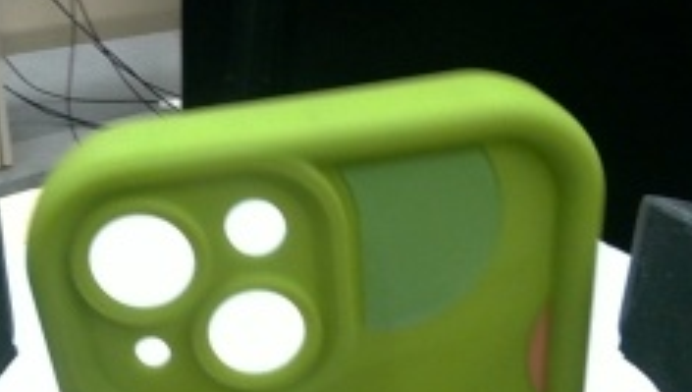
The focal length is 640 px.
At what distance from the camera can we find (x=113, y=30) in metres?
1.734

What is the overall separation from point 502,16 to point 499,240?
1.142 m

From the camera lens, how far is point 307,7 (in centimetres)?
143.4

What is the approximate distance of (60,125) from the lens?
1919 millimetres

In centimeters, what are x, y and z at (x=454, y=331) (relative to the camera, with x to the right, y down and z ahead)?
(1.6, 2.1, 10.2)

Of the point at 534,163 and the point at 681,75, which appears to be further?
the point at 681,75

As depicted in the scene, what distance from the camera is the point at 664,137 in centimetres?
103.9

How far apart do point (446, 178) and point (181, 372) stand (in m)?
0.048

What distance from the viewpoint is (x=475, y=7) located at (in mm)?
1189

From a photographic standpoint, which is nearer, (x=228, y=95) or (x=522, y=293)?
(x=522, y=293)

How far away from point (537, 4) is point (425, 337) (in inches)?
43.99

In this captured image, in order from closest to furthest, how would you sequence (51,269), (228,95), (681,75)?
(51,269)
(681,75)
(228,95)

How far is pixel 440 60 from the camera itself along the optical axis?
1.271 metres

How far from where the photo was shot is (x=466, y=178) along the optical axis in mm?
94

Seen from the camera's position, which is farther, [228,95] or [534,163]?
[228,95]

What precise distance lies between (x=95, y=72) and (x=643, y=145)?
6.030ft

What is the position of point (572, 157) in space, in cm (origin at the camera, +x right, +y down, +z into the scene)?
(3.1, -0.5, 9.4)

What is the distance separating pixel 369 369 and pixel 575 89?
109.8 centimetres

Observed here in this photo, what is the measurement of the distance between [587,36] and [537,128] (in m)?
1.076

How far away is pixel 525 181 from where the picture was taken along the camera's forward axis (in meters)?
0.096

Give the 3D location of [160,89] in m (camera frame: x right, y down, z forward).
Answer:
(-0.649, -0.371, 2.163)

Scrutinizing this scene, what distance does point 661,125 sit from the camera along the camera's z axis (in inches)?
40.92

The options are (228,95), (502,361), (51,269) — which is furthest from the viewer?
(228,95)
